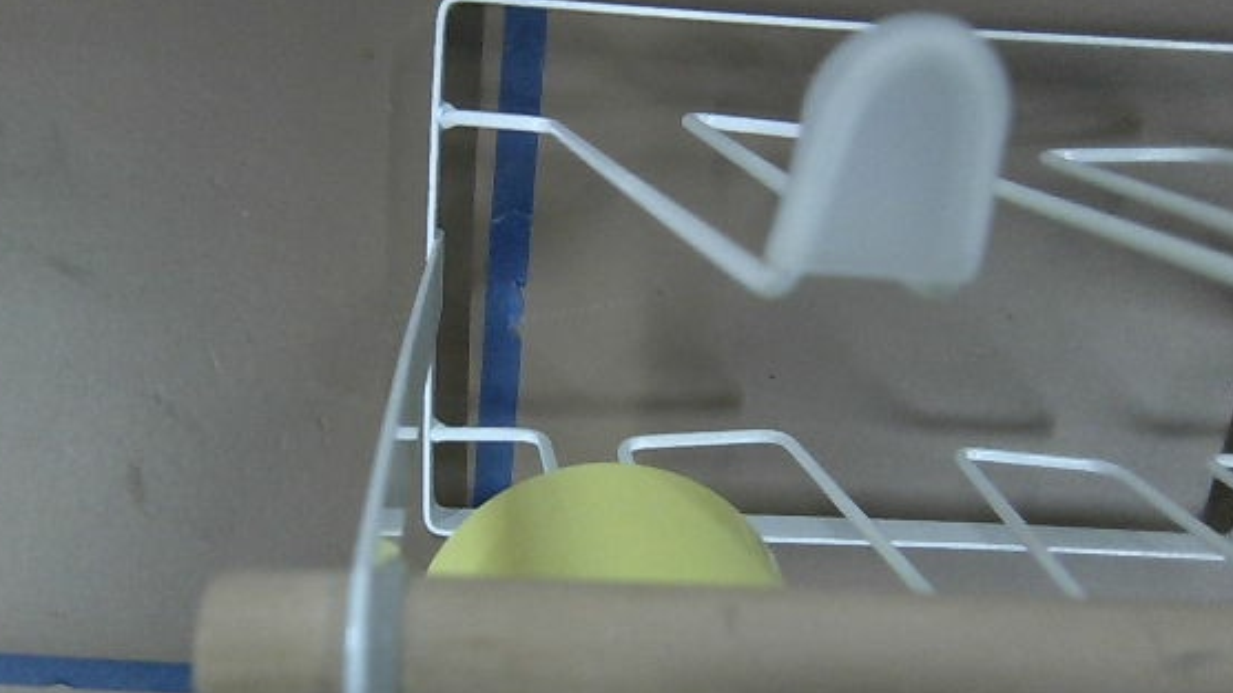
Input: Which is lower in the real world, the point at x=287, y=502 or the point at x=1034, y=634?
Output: the point at x=287, y=502
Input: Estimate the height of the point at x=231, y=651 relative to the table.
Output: 17 cm
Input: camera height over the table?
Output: 25 cm
